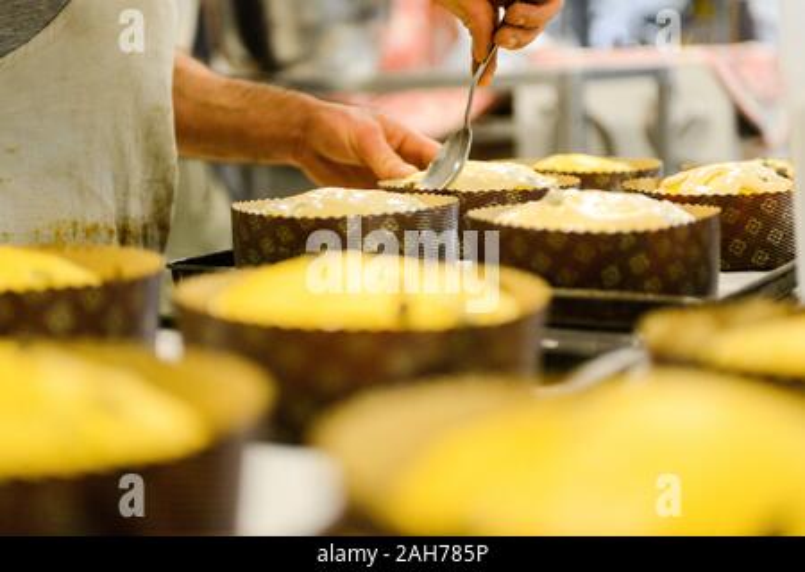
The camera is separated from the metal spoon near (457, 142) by 180 centimeters.
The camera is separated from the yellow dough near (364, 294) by 104 centimeters.
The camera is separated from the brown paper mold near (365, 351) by 97 centimeters.
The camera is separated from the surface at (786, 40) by 114 centimeters.
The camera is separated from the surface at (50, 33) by 172 centimeters.
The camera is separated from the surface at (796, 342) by 98 centimeters.
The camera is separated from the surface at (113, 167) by 179 centimeters.
